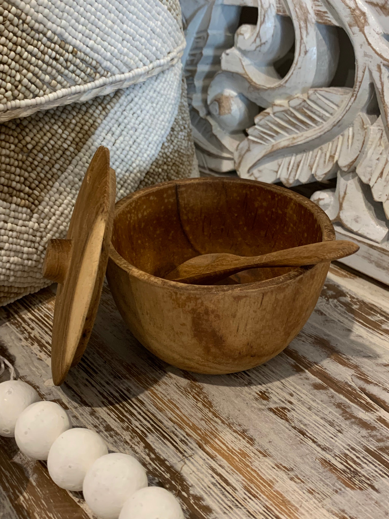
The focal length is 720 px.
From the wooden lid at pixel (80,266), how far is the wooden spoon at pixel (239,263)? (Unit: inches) 3.6 inches
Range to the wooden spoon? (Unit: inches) 15.8 inches
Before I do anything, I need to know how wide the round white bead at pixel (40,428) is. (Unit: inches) 1.1 inches
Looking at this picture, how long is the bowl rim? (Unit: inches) 4.5 inches
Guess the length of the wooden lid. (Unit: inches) 4.8 inches
